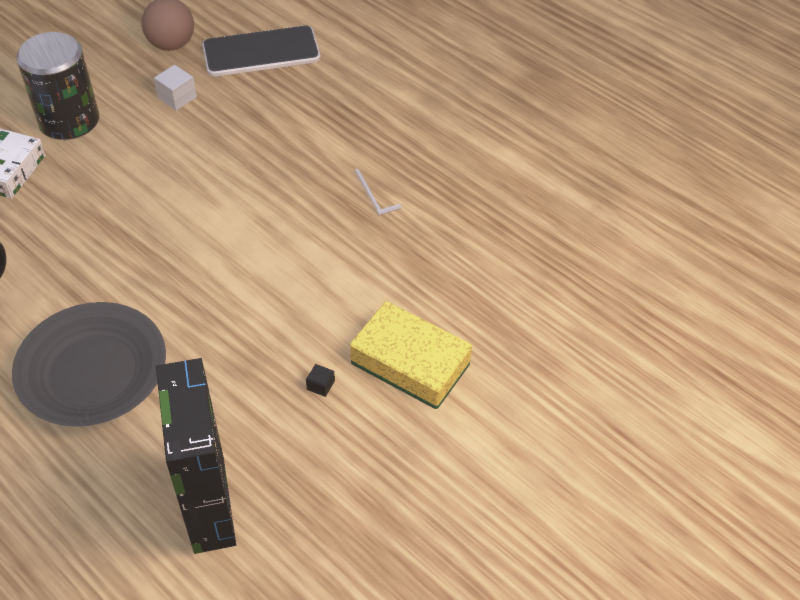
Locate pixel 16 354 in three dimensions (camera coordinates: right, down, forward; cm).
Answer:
(-38.7, 5.5, 110.1)

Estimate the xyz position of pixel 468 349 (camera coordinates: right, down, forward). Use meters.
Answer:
(0.069, 0.050, 1.096)

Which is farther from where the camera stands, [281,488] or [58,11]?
[58,11]

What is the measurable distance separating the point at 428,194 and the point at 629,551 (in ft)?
1.58

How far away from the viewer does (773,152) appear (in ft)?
4.35

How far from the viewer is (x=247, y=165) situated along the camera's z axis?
51.12 inches

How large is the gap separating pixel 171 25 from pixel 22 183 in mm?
280

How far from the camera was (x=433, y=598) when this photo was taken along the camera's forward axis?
96.9 cm

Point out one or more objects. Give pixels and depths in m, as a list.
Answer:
- phone (260, 50): 1.417 m
- plate (88, 364): 1.113 m

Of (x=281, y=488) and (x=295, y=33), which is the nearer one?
(x=281, y=488)

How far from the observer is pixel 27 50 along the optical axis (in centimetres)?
125.3

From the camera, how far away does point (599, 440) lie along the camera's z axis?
42.22 inches

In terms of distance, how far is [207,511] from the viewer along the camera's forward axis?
36.81 inches

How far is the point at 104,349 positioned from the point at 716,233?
2.256 ft

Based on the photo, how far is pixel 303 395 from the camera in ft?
3.61

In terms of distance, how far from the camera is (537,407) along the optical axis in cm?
109.5

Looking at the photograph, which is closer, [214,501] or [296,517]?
[214,501]

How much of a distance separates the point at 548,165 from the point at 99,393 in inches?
22.95
